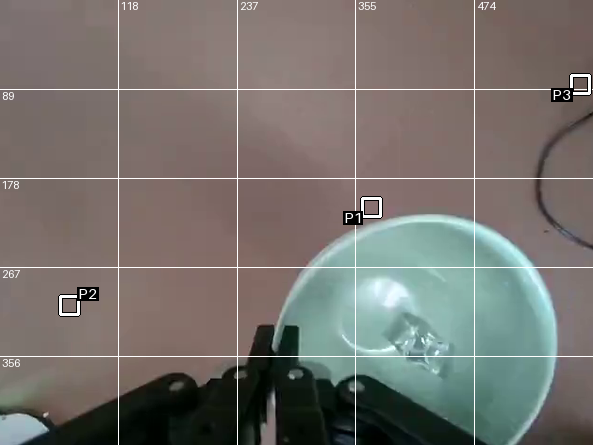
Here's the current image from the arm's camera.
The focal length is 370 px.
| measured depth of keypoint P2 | 0.515 meters |
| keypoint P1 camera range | 0.408 meters |
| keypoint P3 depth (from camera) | 0.357 meters |
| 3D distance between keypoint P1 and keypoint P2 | 0.439 meters |
